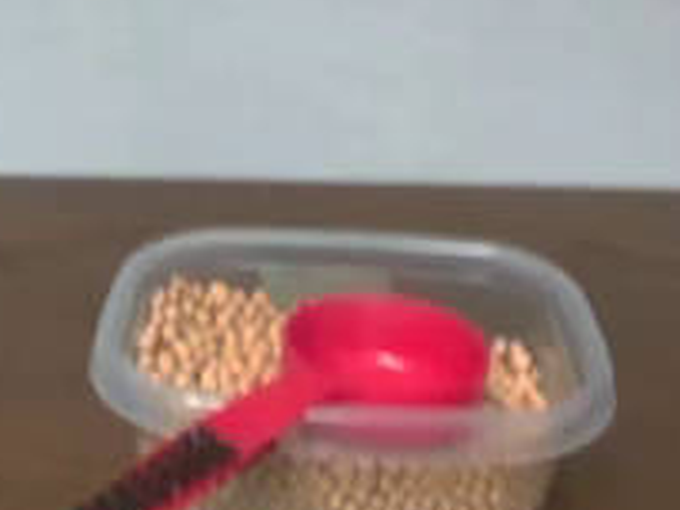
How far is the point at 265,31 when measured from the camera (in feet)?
1.942

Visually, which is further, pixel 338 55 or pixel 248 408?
pixel 338 55

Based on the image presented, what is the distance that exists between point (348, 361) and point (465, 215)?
0.835ft

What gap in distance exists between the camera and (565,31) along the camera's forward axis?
1.984 ft

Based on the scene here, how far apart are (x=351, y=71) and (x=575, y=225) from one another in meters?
0.144

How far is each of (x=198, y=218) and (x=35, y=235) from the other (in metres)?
0.088

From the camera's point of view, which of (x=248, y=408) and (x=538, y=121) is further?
(x=538, y=121)

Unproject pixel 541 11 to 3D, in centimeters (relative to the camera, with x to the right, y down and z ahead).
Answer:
(10.2, -12.7, 59.8)

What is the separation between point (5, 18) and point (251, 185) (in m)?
0.167

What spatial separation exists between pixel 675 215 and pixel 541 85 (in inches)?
3.93

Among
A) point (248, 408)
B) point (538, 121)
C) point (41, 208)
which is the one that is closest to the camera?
point (248, 408)

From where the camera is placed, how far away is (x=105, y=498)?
0.263 meters

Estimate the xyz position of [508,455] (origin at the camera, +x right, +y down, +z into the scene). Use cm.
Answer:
(4.5, 5.6, 31.2)

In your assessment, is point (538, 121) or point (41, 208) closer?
point (41, 208)

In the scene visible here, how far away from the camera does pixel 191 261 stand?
393mm

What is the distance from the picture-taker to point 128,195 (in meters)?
0.605

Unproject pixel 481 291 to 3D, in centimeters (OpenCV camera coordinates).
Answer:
(4.9, 1.3, 40.1)

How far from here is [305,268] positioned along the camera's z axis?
405mm

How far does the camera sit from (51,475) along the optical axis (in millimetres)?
385

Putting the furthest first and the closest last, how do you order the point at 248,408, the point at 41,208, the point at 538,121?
the point at 538,121 > the point at 41,208 > the point at 248,408

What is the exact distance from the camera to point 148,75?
59.7 cm

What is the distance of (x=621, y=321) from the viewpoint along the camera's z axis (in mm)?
514

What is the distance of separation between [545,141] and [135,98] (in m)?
0.229
